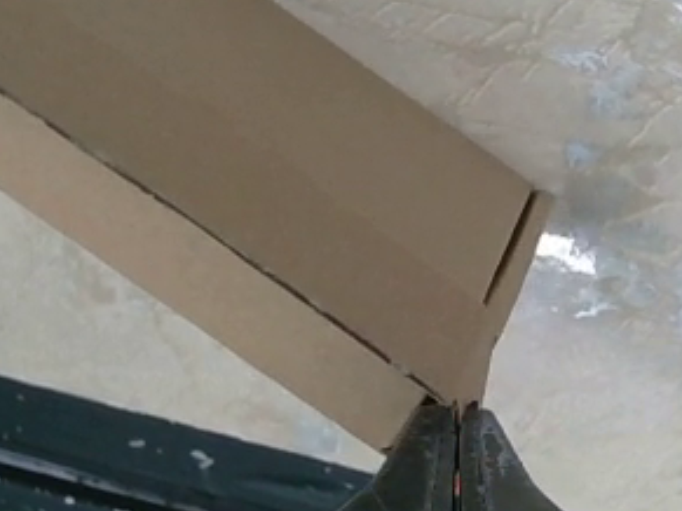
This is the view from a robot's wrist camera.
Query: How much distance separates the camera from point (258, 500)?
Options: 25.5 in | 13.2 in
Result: 13.2 in
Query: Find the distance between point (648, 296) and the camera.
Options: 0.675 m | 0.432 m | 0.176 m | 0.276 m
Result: 0.276 m
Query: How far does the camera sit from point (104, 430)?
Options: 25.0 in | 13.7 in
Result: 13.7 in
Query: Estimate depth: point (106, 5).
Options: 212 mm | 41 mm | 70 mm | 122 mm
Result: 212 mm
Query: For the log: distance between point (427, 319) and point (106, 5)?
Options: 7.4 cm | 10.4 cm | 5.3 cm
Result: 10.4 cm
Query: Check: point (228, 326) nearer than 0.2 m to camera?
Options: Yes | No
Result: Yes
